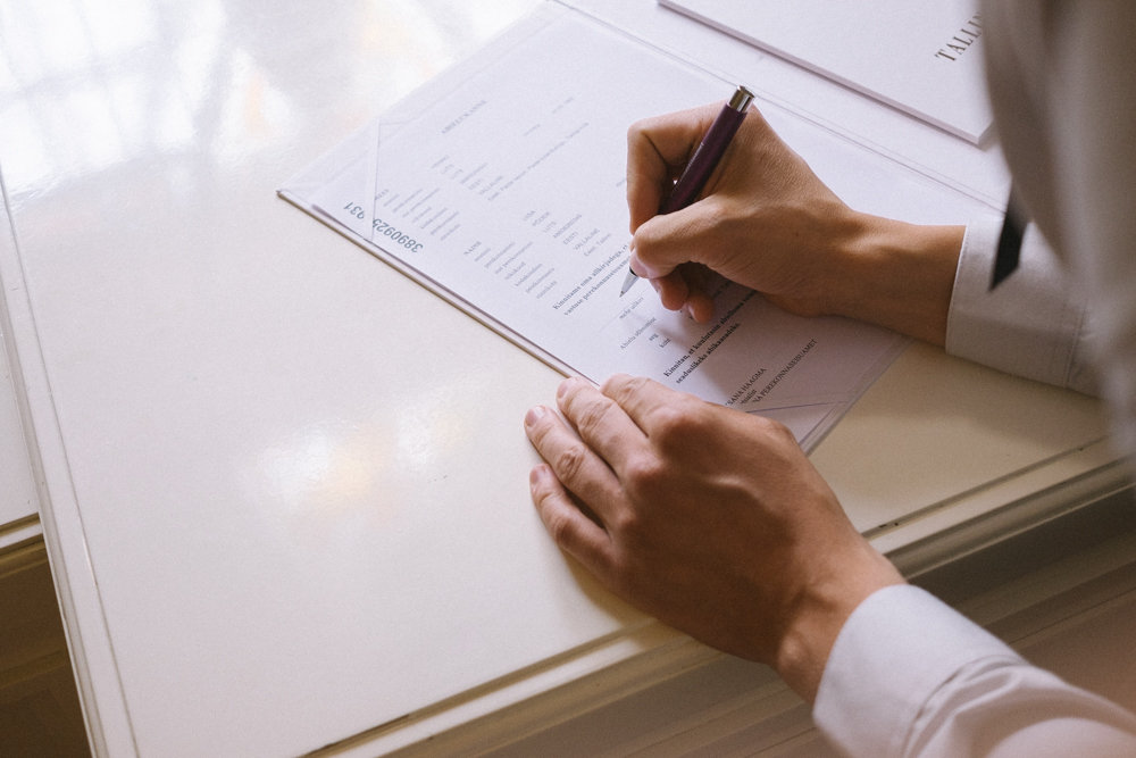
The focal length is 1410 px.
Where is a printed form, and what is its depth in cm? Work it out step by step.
Location: (568, 235)
Edge pixels: (368, 131), (895, 349)
Size in pixels = √((895 − 368)² + (349 − 131)²) = 570 px
Physical size ≈ 27.5 cm
Depth = focal length × physical size ÷ size in pixels = 1410 × 27.5 ÷ 570 = 68.0 cm
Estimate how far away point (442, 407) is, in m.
0.618
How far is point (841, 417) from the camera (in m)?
0.604
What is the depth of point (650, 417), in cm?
58.6
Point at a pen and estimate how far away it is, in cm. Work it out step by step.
Location: (703, 161)
Edge pixels: (619, 296), (746, 89)
Size in pixels = √((746 − 619)² + (296 − 89)²) = 243 px
Physical size ≈ 11.1 cm
Depth = focal length × physical size ÷ size in pixels = 1410 × 11.1 ÷ 243 = 64.4 cm
